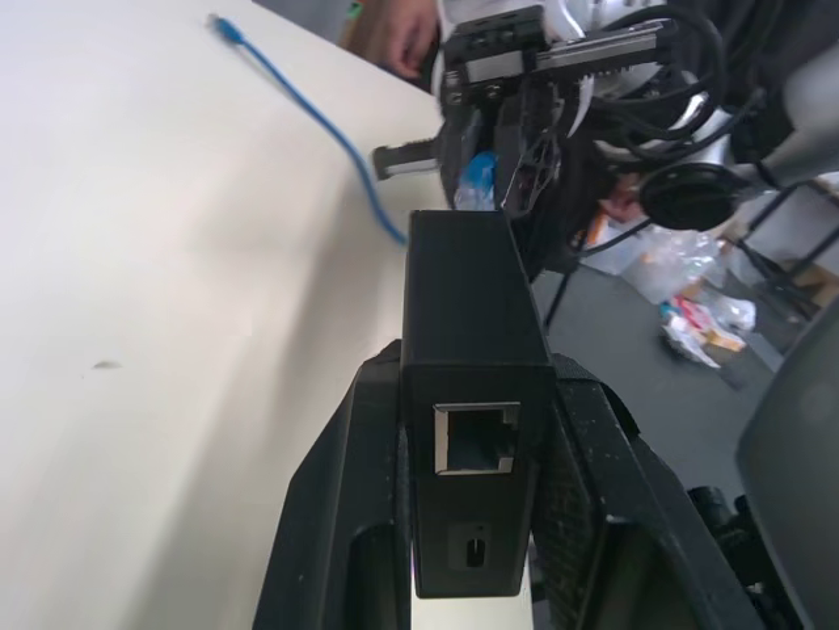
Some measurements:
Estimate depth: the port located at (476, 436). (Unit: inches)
It's 2.9 inches away.
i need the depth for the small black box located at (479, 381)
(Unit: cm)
6.7 centimeters, roughly.
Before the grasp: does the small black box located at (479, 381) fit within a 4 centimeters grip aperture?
yep
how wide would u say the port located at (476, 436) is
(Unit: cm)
I'd put it at 1.1 centimeters.
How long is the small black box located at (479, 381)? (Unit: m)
0.070 meters end to end.
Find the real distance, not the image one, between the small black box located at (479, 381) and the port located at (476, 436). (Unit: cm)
~1.0 centimeters
